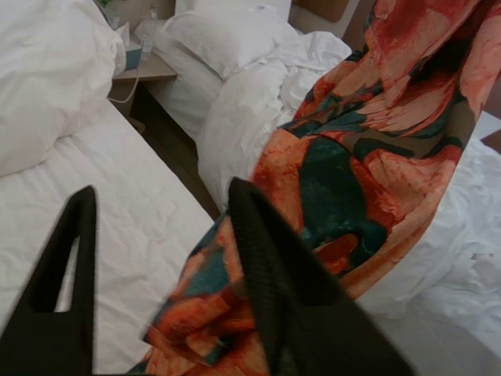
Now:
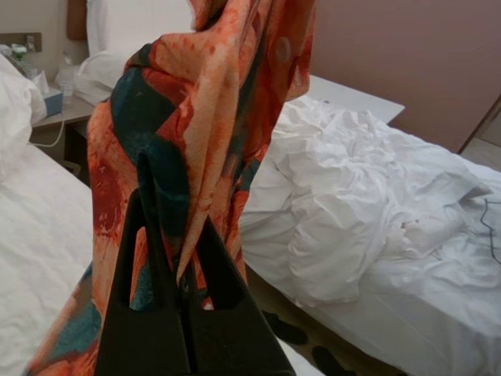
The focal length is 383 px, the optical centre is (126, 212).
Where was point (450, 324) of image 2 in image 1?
[497, 366]
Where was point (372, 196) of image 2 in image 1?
[448, 220]
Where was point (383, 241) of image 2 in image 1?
[447, 268]
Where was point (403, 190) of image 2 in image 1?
[483, 219]
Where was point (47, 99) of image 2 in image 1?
[127, 54]
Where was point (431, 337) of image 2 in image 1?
[472, 373]
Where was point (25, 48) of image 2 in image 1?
out of view
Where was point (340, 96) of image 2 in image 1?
hidden
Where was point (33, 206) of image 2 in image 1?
[102, 162]
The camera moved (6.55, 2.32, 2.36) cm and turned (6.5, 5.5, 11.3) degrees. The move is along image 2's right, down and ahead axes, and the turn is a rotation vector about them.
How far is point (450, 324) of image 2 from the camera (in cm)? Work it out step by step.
Same point in image 1: (497, 366)
Lens distortion: too large to triangulate
Depth ≈ 89.7 cm
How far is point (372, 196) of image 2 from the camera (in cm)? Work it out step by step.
Same point in image 1: (448, 220)
Lens distortion: too large to triangulate
Depth ≈ 103.0 cm
